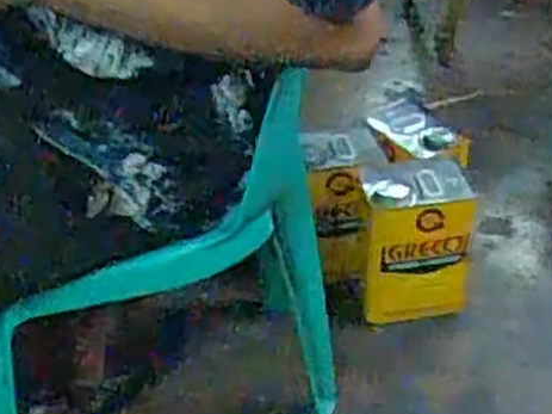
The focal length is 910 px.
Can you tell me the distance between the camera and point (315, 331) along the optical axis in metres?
1.065

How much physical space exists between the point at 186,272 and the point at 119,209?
106mm

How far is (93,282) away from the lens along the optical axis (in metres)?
0.916

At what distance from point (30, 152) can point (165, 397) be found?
0.336 metres

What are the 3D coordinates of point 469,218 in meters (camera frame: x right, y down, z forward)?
(0.273, 0.016, 1.273)

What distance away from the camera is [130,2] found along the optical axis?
0.763 meters

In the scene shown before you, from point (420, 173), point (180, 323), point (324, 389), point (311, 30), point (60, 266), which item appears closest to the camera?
point (311, 30)

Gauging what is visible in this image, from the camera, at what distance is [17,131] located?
0.819 m

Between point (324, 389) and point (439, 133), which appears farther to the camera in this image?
point (439, 133)

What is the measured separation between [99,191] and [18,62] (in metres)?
0.136

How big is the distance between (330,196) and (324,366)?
32.2 centimetres

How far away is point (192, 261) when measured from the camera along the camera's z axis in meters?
0.936

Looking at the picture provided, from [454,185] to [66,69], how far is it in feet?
2.090

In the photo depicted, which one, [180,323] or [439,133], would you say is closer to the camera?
[180,323]

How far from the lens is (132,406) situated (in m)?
1.023

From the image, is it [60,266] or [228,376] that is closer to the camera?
[60,266]

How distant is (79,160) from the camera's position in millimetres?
851

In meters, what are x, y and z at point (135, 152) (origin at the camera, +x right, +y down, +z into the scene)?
(-0.126, -0.049, 0.863)

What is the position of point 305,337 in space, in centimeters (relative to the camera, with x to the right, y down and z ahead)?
(3.5, 15.0, 105.5)

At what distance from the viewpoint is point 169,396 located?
1.032 m

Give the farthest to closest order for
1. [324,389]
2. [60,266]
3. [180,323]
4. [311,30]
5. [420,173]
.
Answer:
[420,173] > [324,389] > [180,323] > [60,266] > [311,30]

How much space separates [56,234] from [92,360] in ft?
0.558

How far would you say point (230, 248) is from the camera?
954mm
